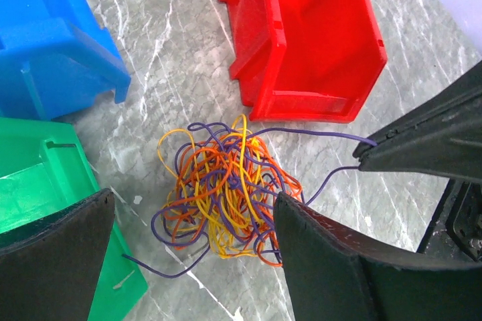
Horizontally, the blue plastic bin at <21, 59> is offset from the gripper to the left.
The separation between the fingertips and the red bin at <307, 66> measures 10 inches.
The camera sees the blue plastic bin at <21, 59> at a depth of 5 inches.
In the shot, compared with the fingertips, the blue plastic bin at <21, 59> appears higher.
